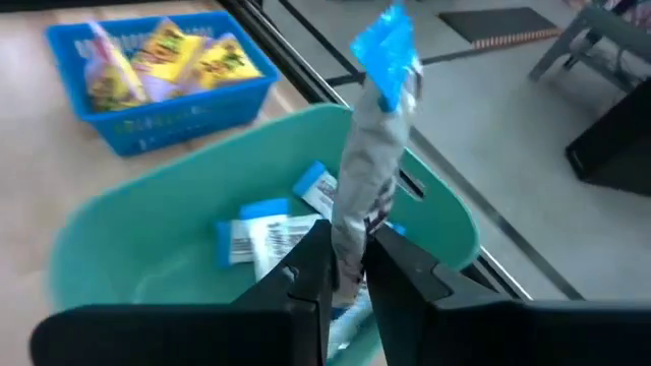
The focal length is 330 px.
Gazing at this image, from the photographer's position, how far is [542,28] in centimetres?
308.7

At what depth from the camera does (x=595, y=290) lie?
1.416 m

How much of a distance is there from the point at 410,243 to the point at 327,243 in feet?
0.072

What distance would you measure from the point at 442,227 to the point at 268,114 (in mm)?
202

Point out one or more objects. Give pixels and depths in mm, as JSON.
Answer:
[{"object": "light blue-white candy packet", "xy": [371, 162], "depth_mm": 74}]

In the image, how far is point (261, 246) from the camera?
8.25 inches

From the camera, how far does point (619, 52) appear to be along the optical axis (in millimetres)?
2438

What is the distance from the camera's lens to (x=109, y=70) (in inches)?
9.30

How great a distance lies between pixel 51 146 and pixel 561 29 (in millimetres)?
4112

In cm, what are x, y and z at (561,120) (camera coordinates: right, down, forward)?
(161.6, -41.2, 222.4)

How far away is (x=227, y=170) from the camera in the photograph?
0.211 meters

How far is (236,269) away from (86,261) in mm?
94

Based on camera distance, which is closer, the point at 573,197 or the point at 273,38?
the point at 273,38

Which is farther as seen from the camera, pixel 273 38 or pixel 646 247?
pixel 646 247

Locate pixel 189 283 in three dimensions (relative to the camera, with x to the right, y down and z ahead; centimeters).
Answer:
(-8.8, 6.7, 21.7)

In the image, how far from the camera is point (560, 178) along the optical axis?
1.831 metres

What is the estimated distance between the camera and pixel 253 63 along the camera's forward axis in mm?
304

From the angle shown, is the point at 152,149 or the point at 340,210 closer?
the point at 340,210
